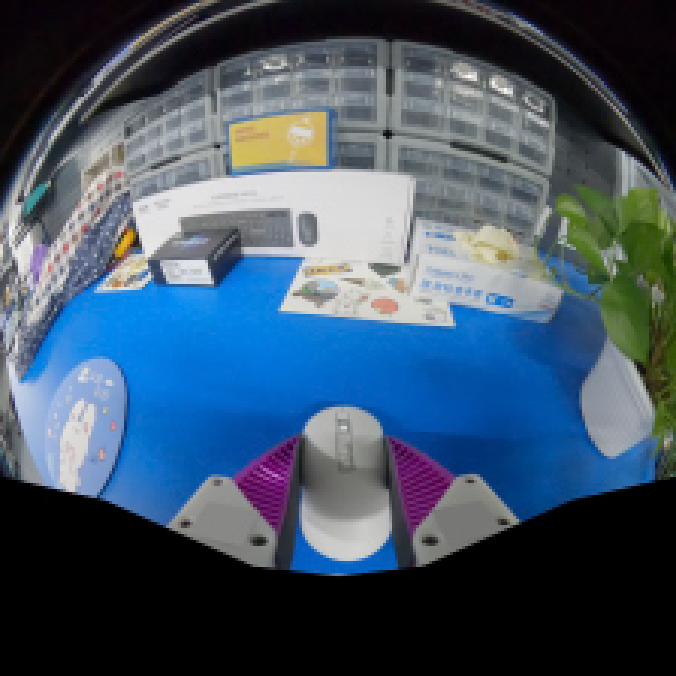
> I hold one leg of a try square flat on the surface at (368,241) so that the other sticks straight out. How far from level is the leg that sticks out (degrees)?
roughly 0°
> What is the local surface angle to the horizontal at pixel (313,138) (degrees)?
roughly 88°
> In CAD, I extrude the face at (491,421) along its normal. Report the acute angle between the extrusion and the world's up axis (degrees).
roughly 0°
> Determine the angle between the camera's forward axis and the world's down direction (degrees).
roughly 44°
